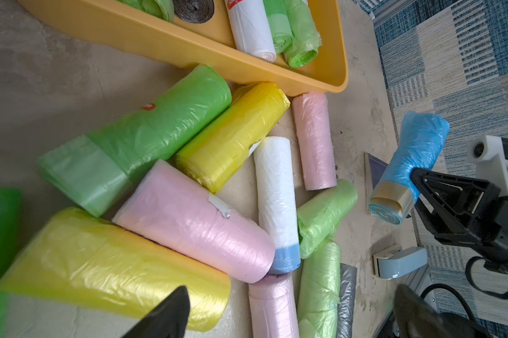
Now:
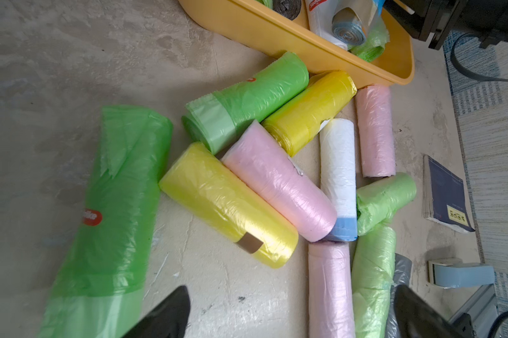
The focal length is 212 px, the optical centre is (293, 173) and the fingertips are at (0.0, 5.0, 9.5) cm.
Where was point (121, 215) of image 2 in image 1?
out of view
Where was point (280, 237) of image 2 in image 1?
[208, 293]
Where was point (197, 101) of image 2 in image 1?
[59, 152]
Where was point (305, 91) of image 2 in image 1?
[227, 111]
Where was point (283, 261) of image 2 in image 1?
[215, 319]
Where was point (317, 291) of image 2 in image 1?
[260, 336]
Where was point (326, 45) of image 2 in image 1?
[246, 60]
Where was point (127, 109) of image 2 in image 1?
out of view
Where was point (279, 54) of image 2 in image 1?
[190, 67]
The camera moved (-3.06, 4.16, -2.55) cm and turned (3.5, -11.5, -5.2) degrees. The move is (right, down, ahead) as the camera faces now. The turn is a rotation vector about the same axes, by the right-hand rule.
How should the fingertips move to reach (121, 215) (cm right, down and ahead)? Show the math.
In image 1: out of view, so can't triangulate
Estimated depth ≈ 13.5 cm
Right of the camera ≈ -10.9 cm
Down from the camera ≈ 2.5 cm
Offset = (right, down, depth) - fingertips = (-10.9, 2.5, 13.5) - (0.0, 5.0, 9.5) = (-10.9, -2.5, 4.0) cm
Between the fingers? no
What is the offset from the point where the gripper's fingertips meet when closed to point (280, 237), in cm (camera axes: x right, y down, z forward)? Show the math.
In image 1: (208, 293)
Lens distortion: small
Without the rotation = (208, 293) rotated by (-3.5, 11.5, 5.2) degrees = (242, 296)
Disparity in y = 296 - 237 = 59 px
Pixels from centre = 296 - 173 = 123 px
Depth = (focal length × move down - pixels from centre × move ahead) / disparity = (212 × 4.16 - 123 × (-2.55)) / 59 = (881.92 - (-313.65)) / 59 = 1195.57 / 59 = 20.3 cm
Right of the camera ≈ -1.2 cm
Down from the camera ≈ 5.8 cm
Offset = (right, down, depth) - fingertips = (-1.2, 5.8, 20.3) - (0.0, 5.0, 9.5) = (-1.2, 0.8, 10.8) cm
Between the fingers? no
